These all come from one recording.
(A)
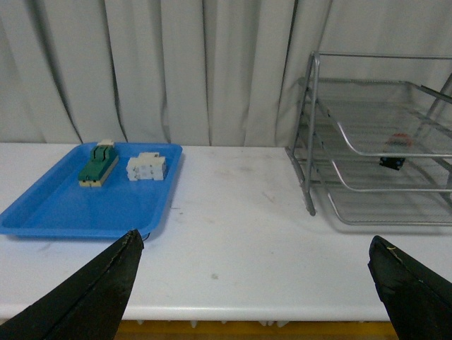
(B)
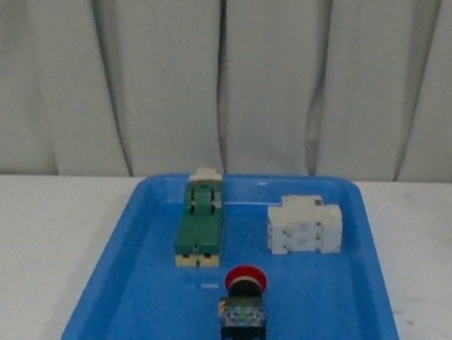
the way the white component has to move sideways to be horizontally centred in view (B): left.
